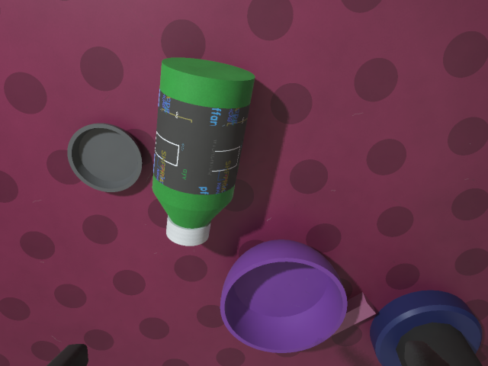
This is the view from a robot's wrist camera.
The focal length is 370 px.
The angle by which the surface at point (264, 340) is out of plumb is 4°.
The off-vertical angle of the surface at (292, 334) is 9°.
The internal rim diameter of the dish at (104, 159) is 0.045 metres.
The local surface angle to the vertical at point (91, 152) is 90°.
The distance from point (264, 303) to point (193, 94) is 0.199 metres.
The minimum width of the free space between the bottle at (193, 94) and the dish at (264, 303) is 0.033 metres.
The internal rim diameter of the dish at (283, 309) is 0.089 metres.
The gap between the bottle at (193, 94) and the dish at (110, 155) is 0.016 metres.
